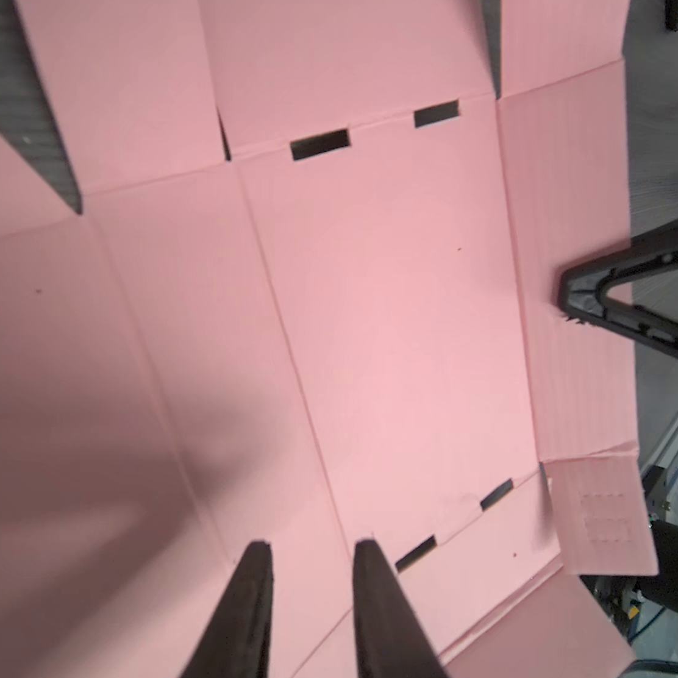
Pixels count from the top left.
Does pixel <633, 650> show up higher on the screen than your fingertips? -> No
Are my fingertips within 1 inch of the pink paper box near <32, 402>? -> No
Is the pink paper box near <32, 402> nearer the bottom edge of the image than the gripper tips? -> No
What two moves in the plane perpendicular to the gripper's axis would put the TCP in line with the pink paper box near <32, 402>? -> Left by 2.2 inches, up by 1.5 inches
